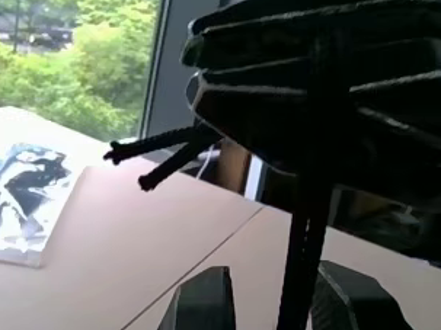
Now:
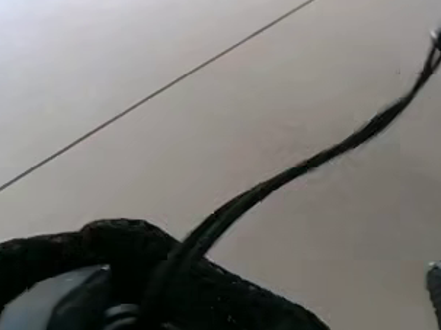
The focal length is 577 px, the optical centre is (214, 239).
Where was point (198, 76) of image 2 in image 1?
out of view
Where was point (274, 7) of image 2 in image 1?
[131, 304]
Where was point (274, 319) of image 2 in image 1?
on the gripper
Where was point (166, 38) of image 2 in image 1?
out of view
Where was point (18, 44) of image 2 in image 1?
out of view
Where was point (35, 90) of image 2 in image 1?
out of view
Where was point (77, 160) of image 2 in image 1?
out of view
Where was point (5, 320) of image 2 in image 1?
on the gripper
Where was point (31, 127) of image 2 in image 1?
out of view
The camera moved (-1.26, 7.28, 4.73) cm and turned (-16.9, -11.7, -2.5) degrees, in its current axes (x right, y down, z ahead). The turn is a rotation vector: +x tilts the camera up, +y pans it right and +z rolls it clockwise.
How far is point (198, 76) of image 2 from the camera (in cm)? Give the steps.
In image 1: out of view, so can't triangulate
Depth ≈ 30.2 cm
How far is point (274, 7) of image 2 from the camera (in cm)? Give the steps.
In image 1: (131, 304)
Lens distortion: small
Without the rotation = (131, 304) rotated by (16.9, 11.7, 2.5) degrees = (251, 131)
Shift in y = 131 − 7 = 124 px
Pixels from centre = 131 − 239 = -108 px
Depth = (focal length × move down − pixels from centre × move ahead) ÷ shift = (577 × 7.28 − (-108) × 4.73) ÷ 124 = (4200.56 − (-510.84)) ÷ 124 = 4711.4 ÷ 124 = 38.0 cm
